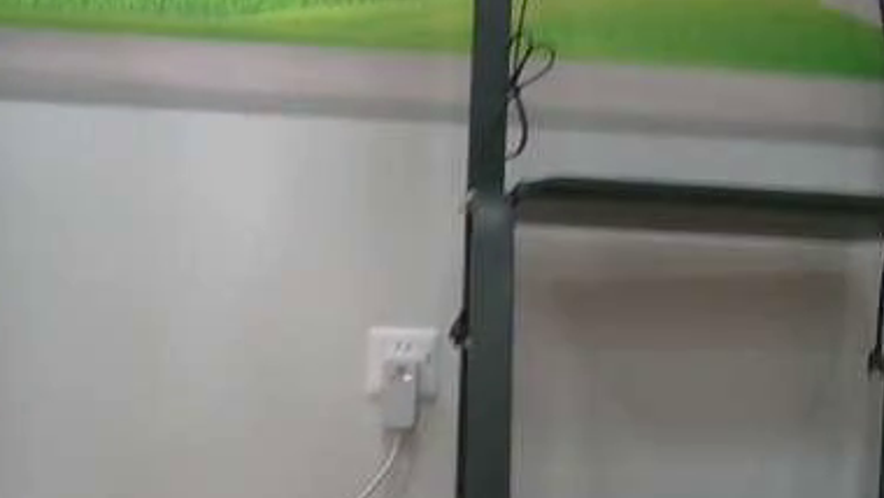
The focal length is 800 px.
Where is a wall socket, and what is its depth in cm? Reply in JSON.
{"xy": [389, 345], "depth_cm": 86.8}
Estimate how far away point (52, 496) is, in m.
0.85
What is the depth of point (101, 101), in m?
0.83
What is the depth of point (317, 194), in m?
0.86
